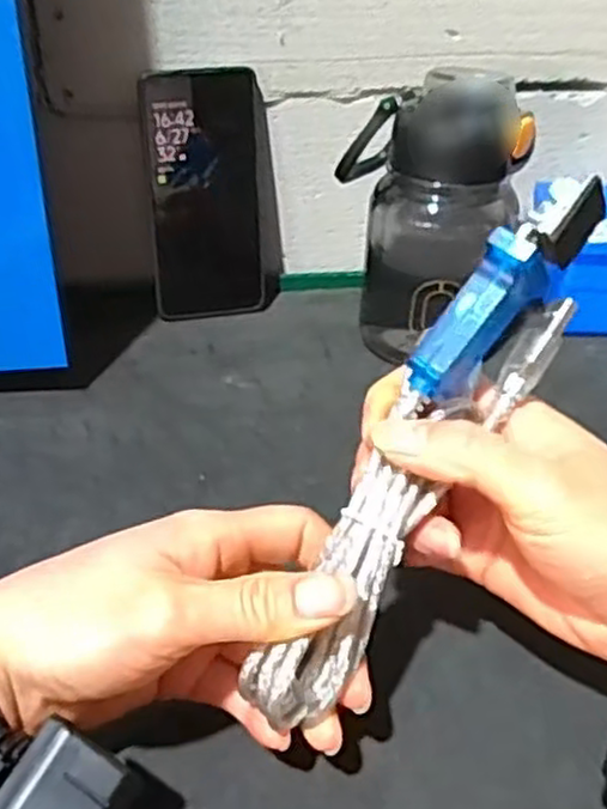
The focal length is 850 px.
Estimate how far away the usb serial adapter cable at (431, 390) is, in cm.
28.6
